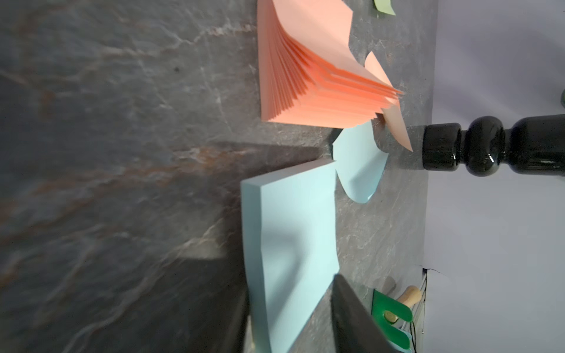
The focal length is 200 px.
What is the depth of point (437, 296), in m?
0.533
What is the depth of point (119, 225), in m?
0.063
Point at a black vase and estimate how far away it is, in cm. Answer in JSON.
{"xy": [483, 140], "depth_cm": 33.4}
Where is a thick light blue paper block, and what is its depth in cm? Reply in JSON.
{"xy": [291, 298], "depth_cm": 9.4}
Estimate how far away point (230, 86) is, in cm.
8.7
